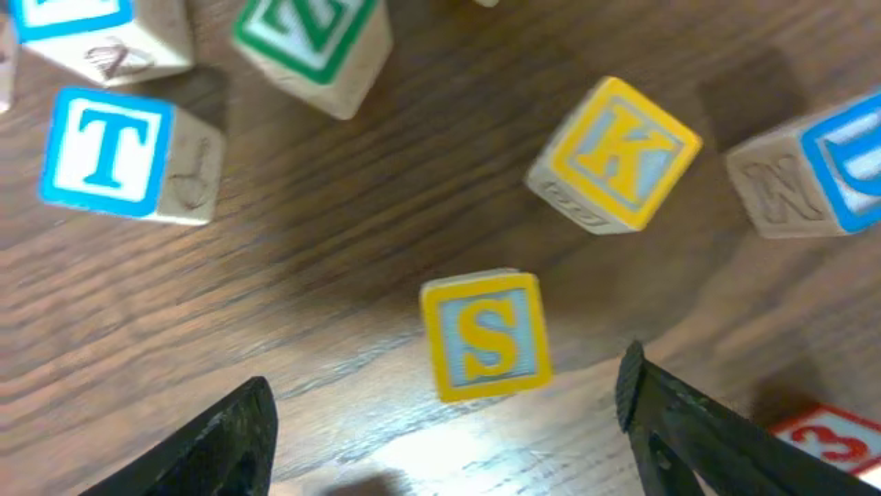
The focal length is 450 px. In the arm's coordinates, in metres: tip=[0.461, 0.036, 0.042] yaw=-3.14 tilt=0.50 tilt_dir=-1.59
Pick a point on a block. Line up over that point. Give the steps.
Block: at (616, 157)
Going straight down, the gripper lands at: (434, 388)
Gap right in the picture: about 0.046 m
Gap up in the picture: about 0.059 m
Picture right, in the arm's axes = (cos(yaw), sin(yaw)) = (cos(-3.14), sin(-3.14)) = (-1.000, -0.002)
Picture up, in the arm's axes = (-sin(yaw), cos(yaw)) = (0.002, -1.000)
Move = gap right * picture right + gap up * picture up = 0.046 * (-1.000, -0.002) + 0.059 * (0.002, -1.000) = (-0.046, -0.059) m
New position = tip + move = (0.461, 0.036) + (-0.046, -0.059) = (0.415, -0.023) m
Distance to move = sqrt((-0.046)^2 + (-0.059)^2) = 0.075 m
Lined up already (within 0.02 m)? 0.075 >= 0.02, so no
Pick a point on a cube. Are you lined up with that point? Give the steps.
Cube: at (482, 305)
Going straight down, the gripper lands at: (434, 388)
Gap right in the picture: about 0.012 m
Gap up in the picture: about 0.021 m
Picture right, in the arm's axes = (cos(yaw), sin(yaw)) = (cos(-3.14), sin(-3.14)) = (-1.000, -0.002)
Picture up, in the arm's axes = (-sin(yaw), cos(yaw)) = (0.002, -1.000)
Move = gap right * picture right + gap up * picture up = 0.012 * (-1.000, -0.002) + 0.021 * (0.002, -1.000) = (-0.012, -0.021) m
New position = tip + move = (0.461, 0.036) + (-0.012, -0.021) = (0.449, 0.015) m
Distance to move = sqrt((-0.012)^2 + (-0.021)^2) = 0.024 m
Lined up (within 0.02 m)? 0.024 >= 0.02, so no
